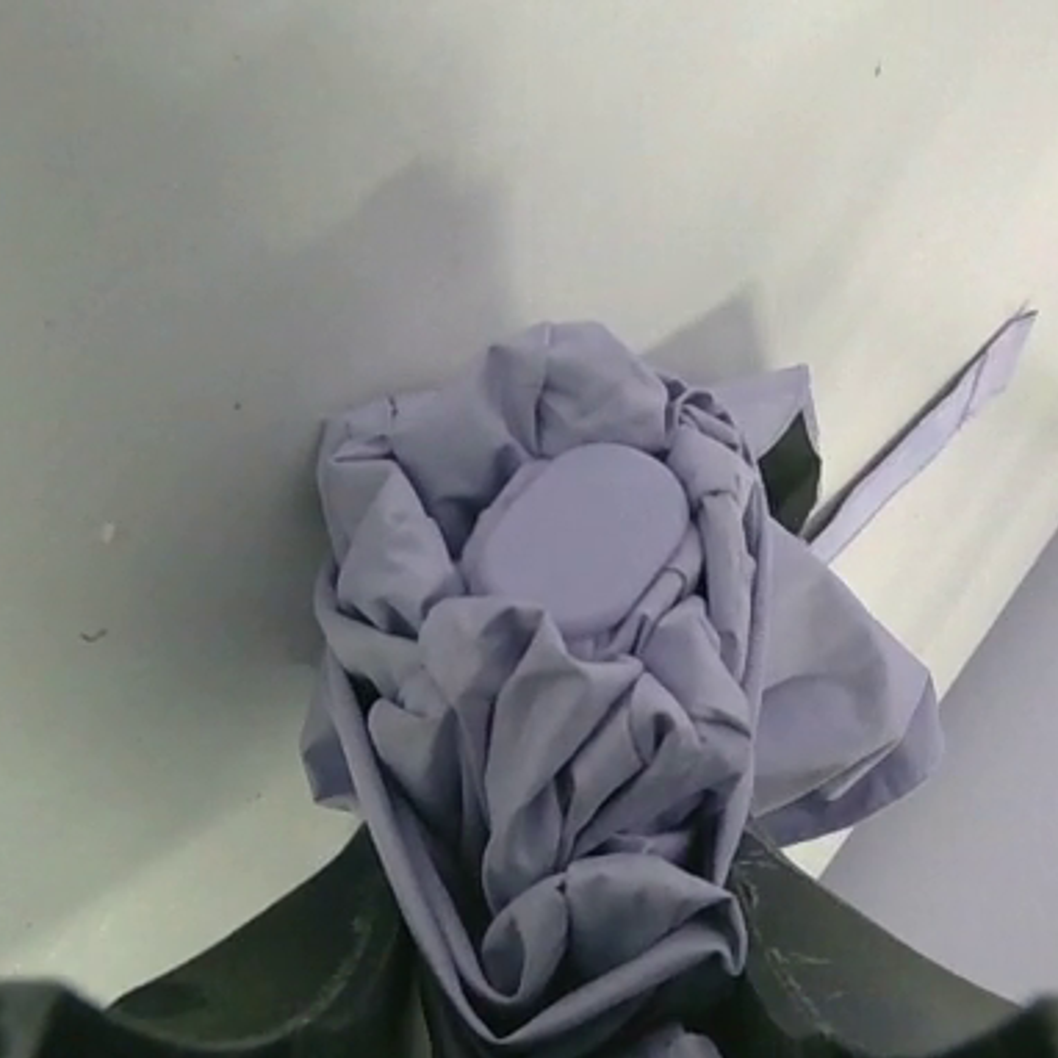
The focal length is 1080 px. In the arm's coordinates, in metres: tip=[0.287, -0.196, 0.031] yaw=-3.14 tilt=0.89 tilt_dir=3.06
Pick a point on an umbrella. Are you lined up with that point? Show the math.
Umbrella: pixel (577, 641)
Spot straight below the gripper: (456, 703)
Gap right in the image ≈ -0.009 m, after correcting for the viewing angle (in raw pixels, the point is right of the landing spot)
Gap up in the image ≈ 0.050 m
Image right, in the arm's axes = (cos(yaw), sin(yaw)) = (cos(-3.14), sin(-3.14)) = (-1.000, -0.002)
Image up, in the arm's axes = (-sin(yaw), cos(yaw)) = (0.002, -1.000)
Move = gap right × image right + gap up × image up = -0.009 × (-1.000, -0.002) + 0.050 × (0.002, -1.000) = (0.009, -0.050) m
Goal = tip + move = (0.287, -0.196) + (0.009, -0.050) = (0.296, -0.246) m
Distance to move = √(0.009² + (-0.050)²) = 0.051 m
Lined up (within 0.02 m)? 0.051 ≥ 0.02, so no
